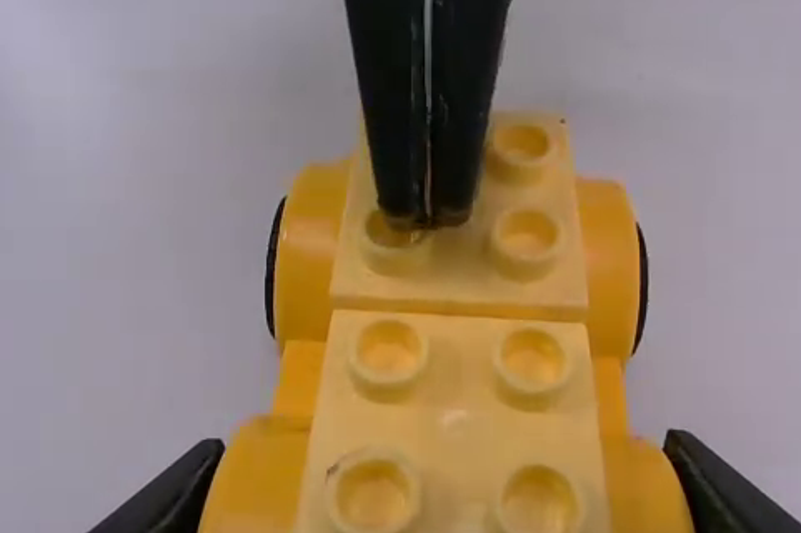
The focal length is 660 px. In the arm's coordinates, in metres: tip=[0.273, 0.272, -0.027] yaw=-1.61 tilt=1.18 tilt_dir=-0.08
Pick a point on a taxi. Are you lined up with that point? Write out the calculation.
Taxi: pixel (460, 430)
Going straight down, the gripper lands at: (446, 473)
Gap right in the picture: about -0.001 m
Gap up in the picture: about -0.007 m (measured in the arm's xy plane; from this camera angle, the point appears above the landing spot)
Picture right, in the arm's axes = (cos(yaw), sin(yaw)) = (cos(-1.61), sin(-1.61)) = (-0.039, -0.999)
Picture up, in the arm's axes = (-sin(yaw), cos(yaw)) = (0.999, -0.039)
Move = gap right * picture right + gap up * picture up = -0.001 * (-0.039, -0.999) + (-0.007) * (0.999, -0.039) = (-0.007, 0.001) m
New position = tip + move = (0.273, 0.272) + (-0.007, 0.001) = (0.266, 0.273) m
Distance to move = sqrt((-0.007)^2 + 0.001^2) = 0.007 m
Lined up (within 0.02 m)? 0.007 < 0.02, so yes
